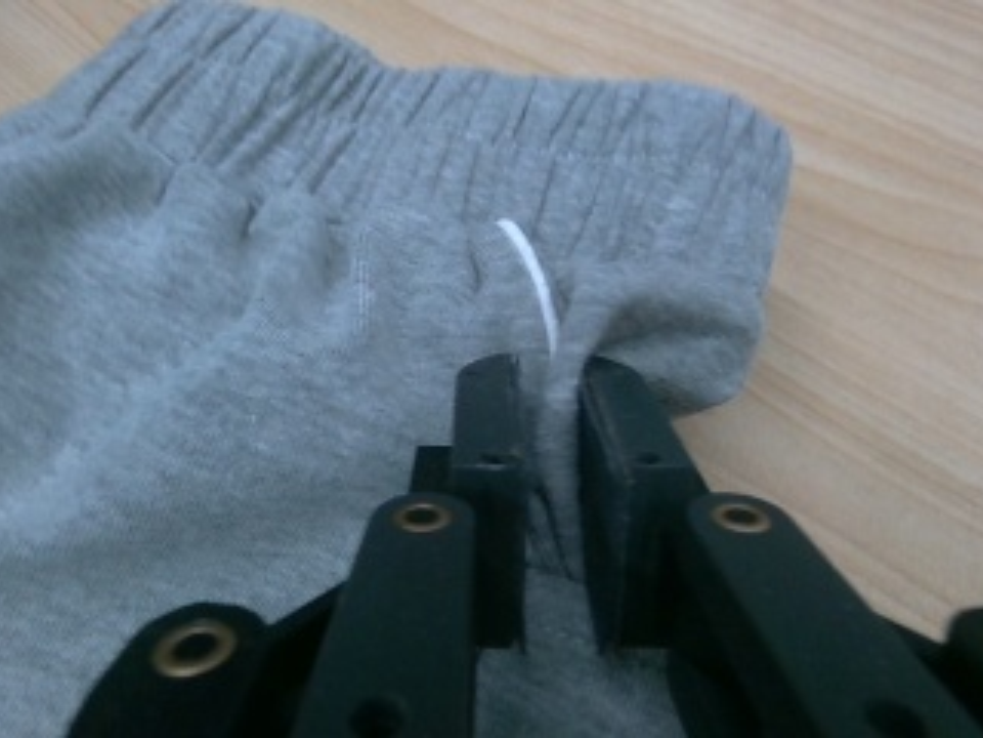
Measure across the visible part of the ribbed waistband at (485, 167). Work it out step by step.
Real span ~ 13.8 cm
Opposite edges: (56, 90), (776, 219)
Span in pixels = sqrt((776 - 56)**2 + (219 - 90)**2) = 731 px
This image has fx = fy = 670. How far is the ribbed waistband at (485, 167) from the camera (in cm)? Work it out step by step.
Distance = focal length * real span / span in pixels = 670 * 13.8 / 731 = 12.6 cm
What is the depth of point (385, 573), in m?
0.06
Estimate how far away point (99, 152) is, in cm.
12.1
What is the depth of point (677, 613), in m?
0.07
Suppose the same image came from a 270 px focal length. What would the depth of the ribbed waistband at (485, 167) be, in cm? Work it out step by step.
Distance = focal length * real span / span in pixels = 270 * 13.8 / 731 = 5.1 cm
